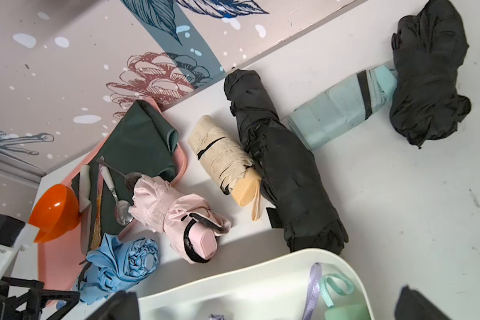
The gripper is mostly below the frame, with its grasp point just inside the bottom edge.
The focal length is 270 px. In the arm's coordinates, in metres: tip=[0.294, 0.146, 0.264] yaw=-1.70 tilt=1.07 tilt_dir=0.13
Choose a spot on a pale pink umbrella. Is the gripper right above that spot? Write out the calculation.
Pale pink umbrella: at (169, 210)
Going straight down, the gripper lands at: (358, 319)
Error right in the image ≈ -0.250 m
Error up in the image ≈ 0.130 m
Image right, in the arm's axes = (cos(yaw), sin(yaw)) = (cos(-1.70), sin(-1.70)) = (-0.129, -0.992)
Image up, in the arm's axes = (-sin(yaw), cos(yaw)) = (0.992, -0.129)
Move = error right × image right + error up × image up = -0.250 × (-0.129, -0.992) + 0.130 × (0.992, -0.129) = (0.161, 0.231) m
Target = tip + move = (0.294, 0.146) + (0.161, 0.231) = (0.455, 0.377) m
Distance to move = √(0.161² + 0.231²) = 0.282 m
Lined up (within 0.02 m)? 0.282 ≥ 0.02, so no
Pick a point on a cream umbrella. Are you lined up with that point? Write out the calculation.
Cream umbrella: at (219, 154)
Going straight down, the gripper lands at: (358, 319)
Error right in the image ≈ -0.178 m
Error up in the image ≈ 0.210 m
Image right, in the arm's axes = (cos(yaw), sin(yaw)) = (cos(-1.70), sin(-1.70)) = (-0.129, -0.992)
Image up, in the arm's axes = (-sin(yaw), cos(yaw)) = (0.992, -0.129)
Move = error right × image right + error up × image up = -0.178 × (-0.129, -0.992) + 0.210 × (0.992, -0.129) = (0.231, 0.149) m
Target = tip + move = (0.294, 0.146) + (0.231, 0.149) = (0.525, 0.295) m
Distance to move = √(0.231² + 0.149²) = 0.275 m
Lined up (within 0.02 m)? 0.275 ≥ 0.02, so no
